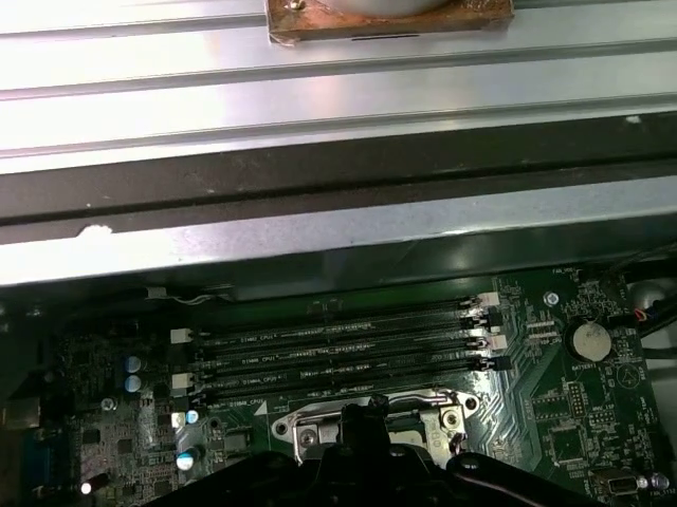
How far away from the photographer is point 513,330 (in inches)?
8.62

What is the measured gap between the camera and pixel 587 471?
0.677 ft

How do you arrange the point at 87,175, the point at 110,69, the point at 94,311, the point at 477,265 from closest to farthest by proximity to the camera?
1. the point at 87,175
2. the point at 94,311
3. the point at 477,265
4. the point at 110,69

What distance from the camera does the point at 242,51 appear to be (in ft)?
0.86

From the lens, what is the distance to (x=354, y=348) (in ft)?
0.70

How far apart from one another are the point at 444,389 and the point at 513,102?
0.18 metres

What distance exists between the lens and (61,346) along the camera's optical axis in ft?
0.69

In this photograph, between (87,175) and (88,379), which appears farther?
(88,379)

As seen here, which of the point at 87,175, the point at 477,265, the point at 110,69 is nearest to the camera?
the point at 87,175

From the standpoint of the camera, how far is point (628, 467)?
207mm

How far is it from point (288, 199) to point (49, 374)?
0.644 feet

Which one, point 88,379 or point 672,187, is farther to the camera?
point 88,379

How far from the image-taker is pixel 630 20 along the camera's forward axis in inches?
10.73

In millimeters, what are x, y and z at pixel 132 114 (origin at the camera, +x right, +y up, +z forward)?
(-123, 87, 251)

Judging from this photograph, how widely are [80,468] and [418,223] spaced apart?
215mm

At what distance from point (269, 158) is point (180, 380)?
0.500 ft

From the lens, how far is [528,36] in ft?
0.89

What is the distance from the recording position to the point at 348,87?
0.26 metres

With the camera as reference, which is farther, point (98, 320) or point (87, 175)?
point (98, 320)

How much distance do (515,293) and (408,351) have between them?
0.07m

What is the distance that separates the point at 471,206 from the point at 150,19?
0.917 feet

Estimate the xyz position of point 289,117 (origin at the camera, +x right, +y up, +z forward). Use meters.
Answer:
(-0.029, 0.087, 0.256)

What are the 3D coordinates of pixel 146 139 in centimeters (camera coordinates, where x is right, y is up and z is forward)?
(-11.4, 7.1, 24.8)
